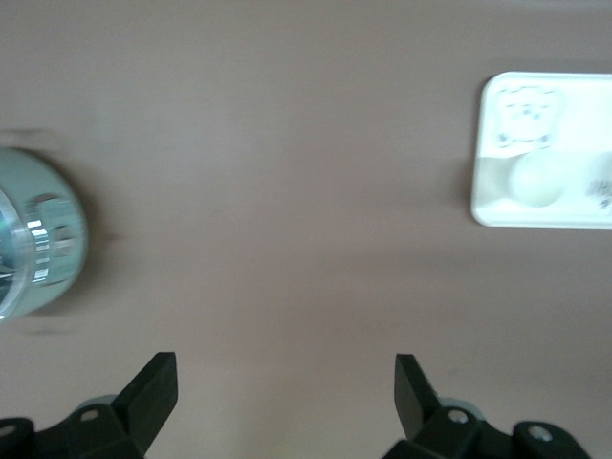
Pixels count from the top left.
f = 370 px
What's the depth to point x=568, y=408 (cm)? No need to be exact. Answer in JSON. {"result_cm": 63}
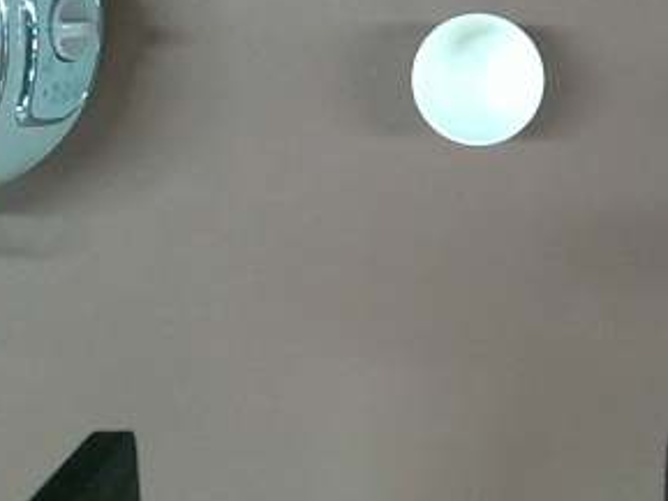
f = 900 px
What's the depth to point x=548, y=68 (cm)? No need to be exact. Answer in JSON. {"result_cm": 58}
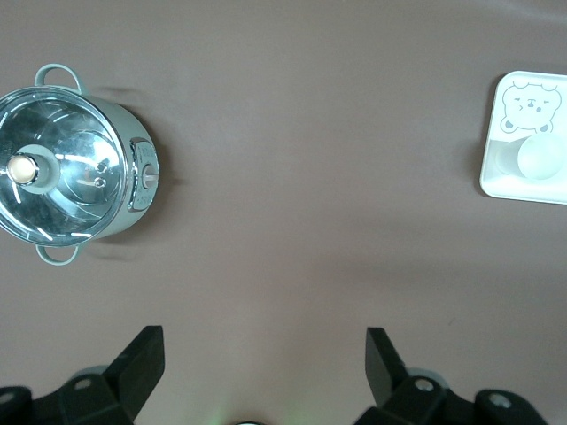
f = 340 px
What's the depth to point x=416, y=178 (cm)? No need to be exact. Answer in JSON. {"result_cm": 63}
